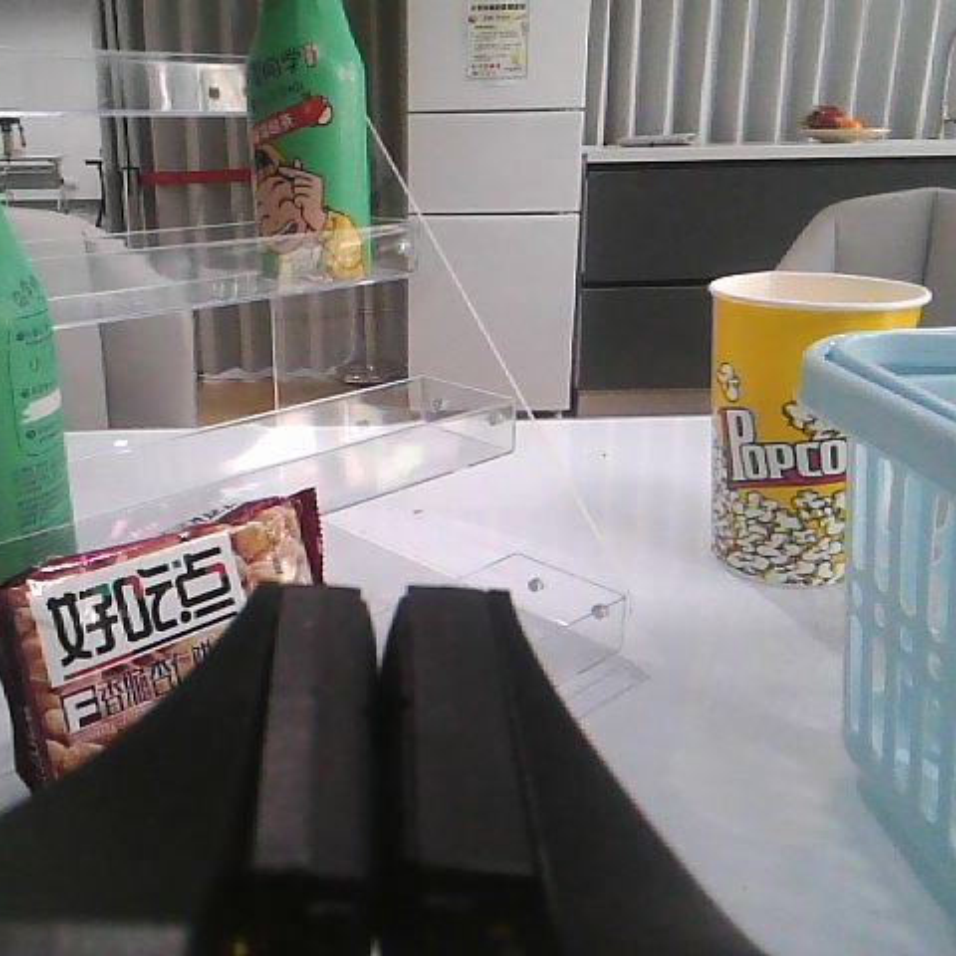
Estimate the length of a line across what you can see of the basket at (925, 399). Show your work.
Real span ≈ 20.9 cm
Edges: (909, 331), (909, 859)
Span in the image = 859 - 331 = 528 px
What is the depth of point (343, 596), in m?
0.115
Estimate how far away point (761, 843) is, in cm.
39.1
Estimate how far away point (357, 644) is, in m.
0.104
